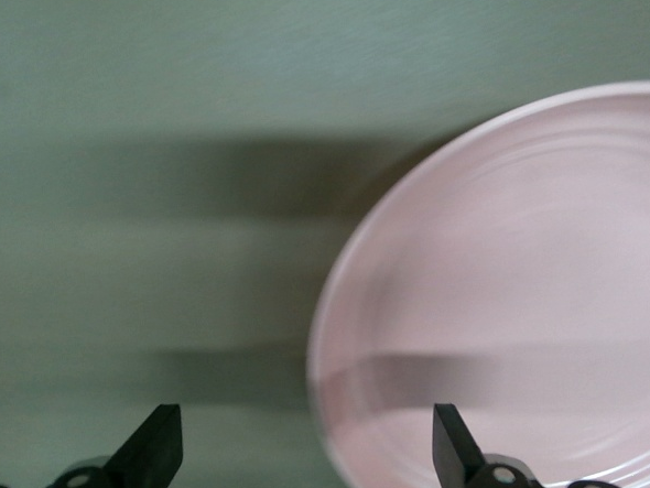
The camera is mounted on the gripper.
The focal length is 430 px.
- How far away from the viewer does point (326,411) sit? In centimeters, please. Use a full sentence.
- Looking through the camera, point (326,411) is about 16.4 centimeters away.
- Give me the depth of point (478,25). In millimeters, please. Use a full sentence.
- Measured from the camera, point (478,25) is 139 millimeters away.
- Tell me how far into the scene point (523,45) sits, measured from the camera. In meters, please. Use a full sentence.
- The range from the camera to point (523,45) is 0.141 meters.
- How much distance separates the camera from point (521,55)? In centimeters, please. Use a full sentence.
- The distance from the camera to point (521,55) is 14.2 centimeters.
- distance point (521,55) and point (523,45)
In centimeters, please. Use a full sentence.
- Between point (521,55) and point (523,45), the distance is 0.3 centimeters.
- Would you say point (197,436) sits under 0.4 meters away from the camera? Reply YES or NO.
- YES
